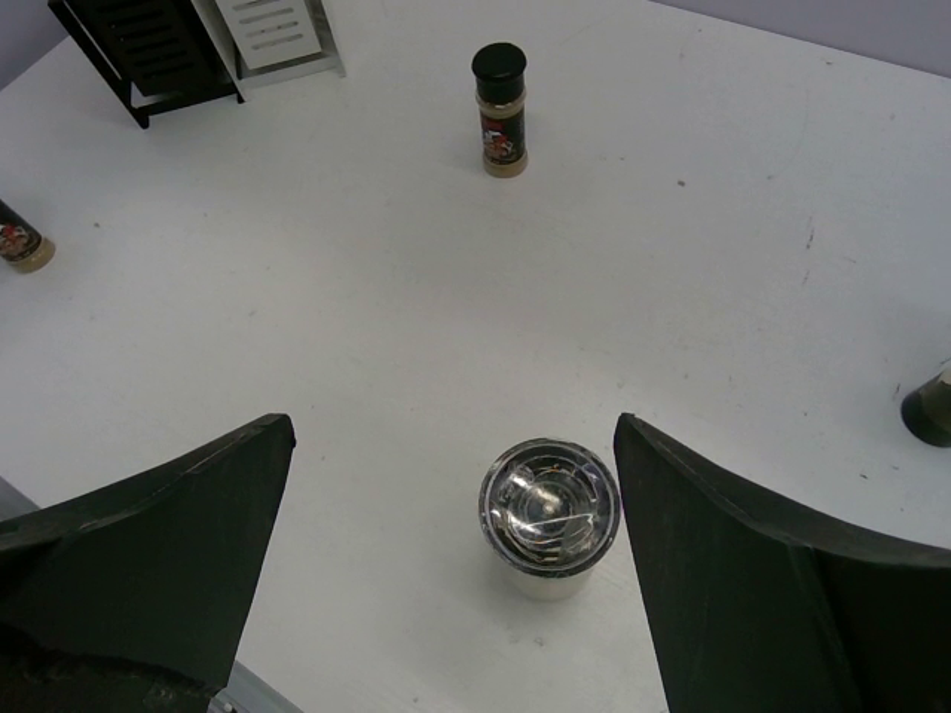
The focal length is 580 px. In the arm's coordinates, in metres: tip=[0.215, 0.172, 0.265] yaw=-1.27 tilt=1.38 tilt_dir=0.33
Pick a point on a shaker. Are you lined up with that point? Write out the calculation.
Shaker: at (549, 513)
Going straight down, the gripper lands at: (490, 533)
Error right in the image ≈ 0.026 m
Error up in the image ≈ 0.009 m
Image right, in the arm's axes = (cos(yaw), sin(yaw)) = (cos(-1.27), sin(-1.27)) = (0.296, -0.955)
Image up, in the arm's axes = (-sin(yaw), cos(yaw)) = (0.955, 0.296)
Move = error right · image right + error up · image up = 0.026 · (0.296, -0.955) + 0.009 · (0.955, 0.296) = (0.016, -0.022) m
New position = tip + move = (0.215, 0.172) + (0.016, -0.022) = (0.231, 0.150) m
Length of the move = √(0.016² + (-0.022)²) = 0.027 m
Lined up (within 0.02 m)? 0.027 ≥ 0.02, so no
